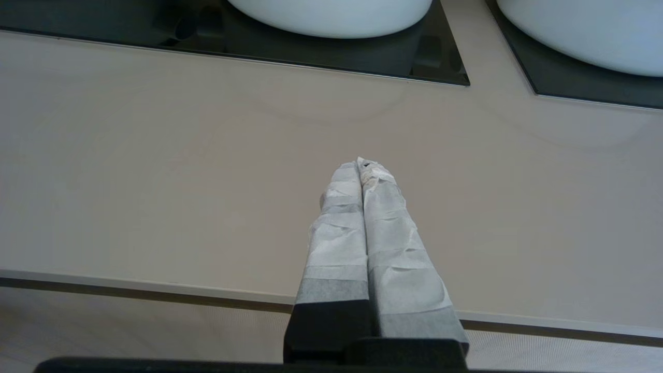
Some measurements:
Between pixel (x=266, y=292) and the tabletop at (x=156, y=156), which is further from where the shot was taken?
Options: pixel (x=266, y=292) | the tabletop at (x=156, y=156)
the tabletop at (x=156, y=156)
